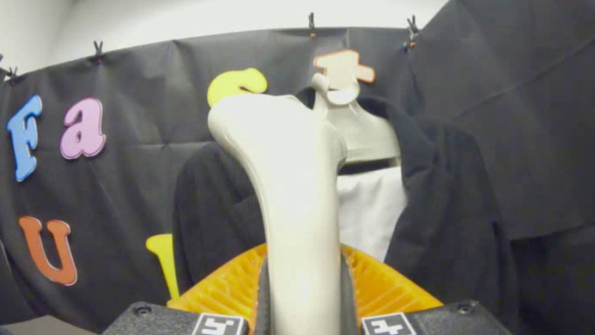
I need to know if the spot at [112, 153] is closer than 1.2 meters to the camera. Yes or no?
Yes.
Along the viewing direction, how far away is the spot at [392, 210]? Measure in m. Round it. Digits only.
0.29
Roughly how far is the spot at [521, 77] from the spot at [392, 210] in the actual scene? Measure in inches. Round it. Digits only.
19
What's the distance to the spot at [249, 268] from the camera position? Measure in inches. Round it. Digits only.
5
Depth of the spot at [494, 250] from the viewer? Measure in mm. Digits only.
274
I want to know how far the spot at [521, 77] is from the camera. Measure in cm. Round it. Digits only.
42
